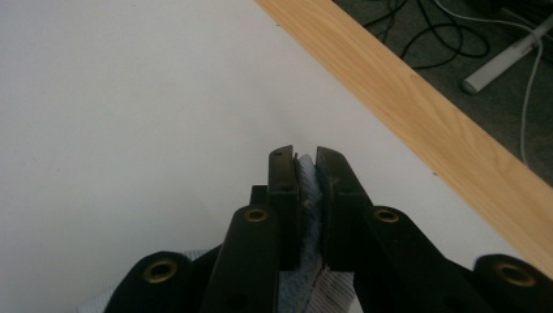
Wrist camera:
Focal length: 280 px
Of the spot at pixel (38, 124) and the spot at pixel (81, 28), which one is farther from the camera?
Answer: The spot at pixel (81, 28).
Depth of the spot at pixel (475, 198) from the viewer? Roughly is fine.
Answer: Roughly 25 centimeters.
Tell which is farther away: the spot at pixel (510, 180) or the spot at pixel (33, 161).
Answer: The spot at pixel (510, 180).
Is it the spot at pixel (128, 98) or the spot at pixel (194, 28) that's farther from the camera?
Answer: The spot at pixel (194, 28).
